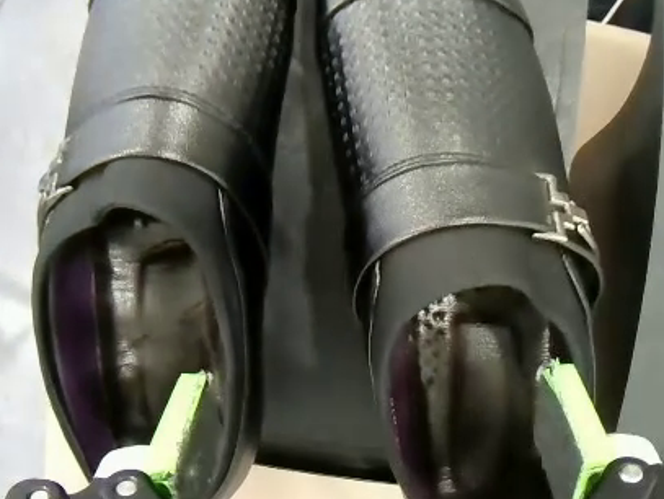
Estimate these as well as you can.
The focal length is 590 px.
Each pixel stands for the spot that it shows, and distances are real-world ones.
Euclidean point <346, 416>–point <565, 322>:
12.8 centimeters
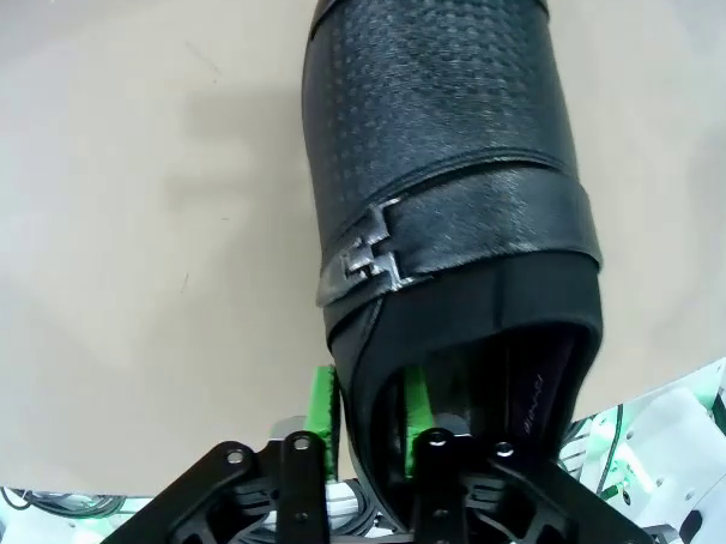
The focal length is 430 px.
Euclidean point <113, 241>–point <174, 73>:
7.7 centimeters
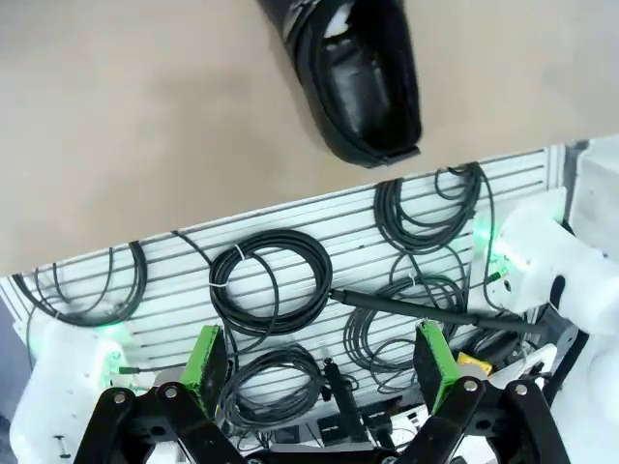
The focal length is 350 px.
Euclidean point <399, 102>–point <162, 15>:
19.8 centimeters
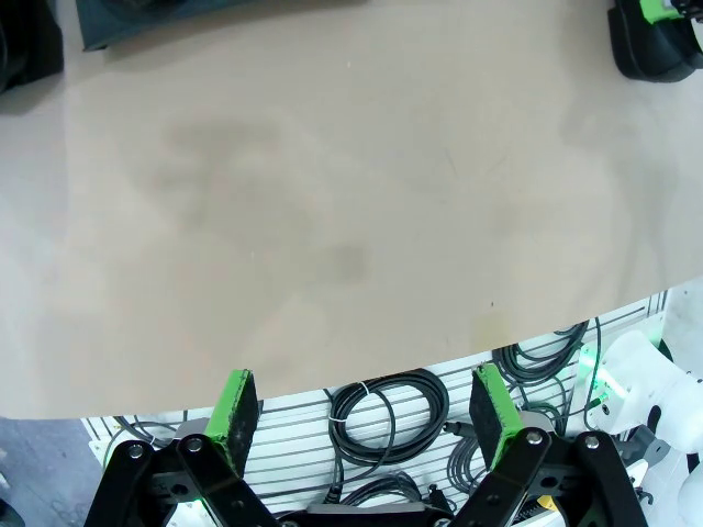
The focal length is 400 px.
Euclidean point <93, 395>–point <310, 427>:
31.6 centimeters
